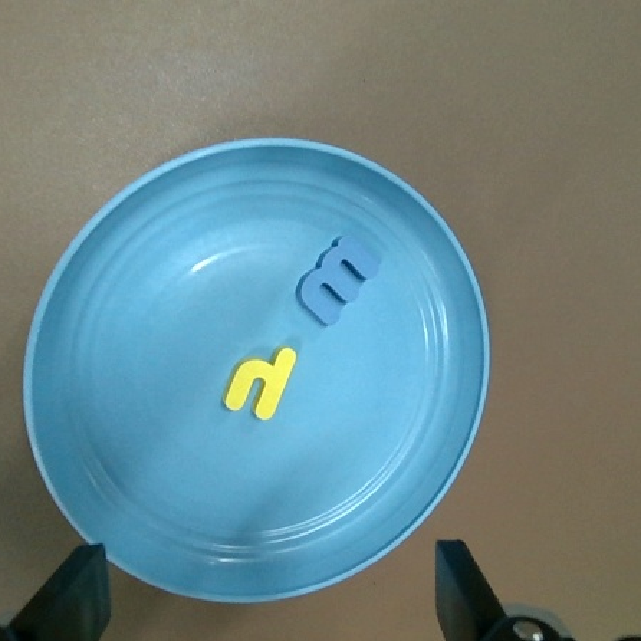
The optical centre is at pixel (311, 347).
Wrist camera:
What translation vector, in mm, points from the camera to the yellow letter? Axes: x right, y up, z backward.
Answer:
-16, -12, -242
